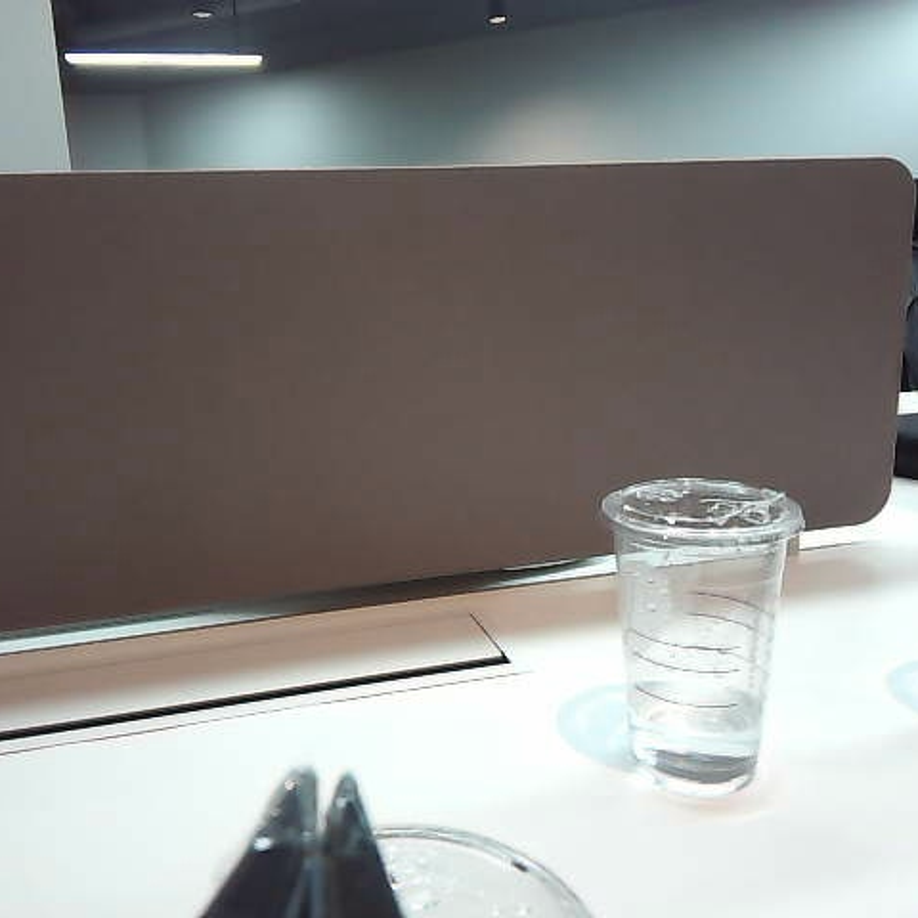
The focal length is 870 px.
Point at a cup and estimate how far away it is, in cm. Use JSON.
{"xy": [700, 544], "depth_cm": 41.8}
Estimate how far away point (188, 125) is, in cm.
494.3
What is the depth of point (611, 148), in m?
4.243
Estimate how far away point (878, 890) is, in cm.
38.0
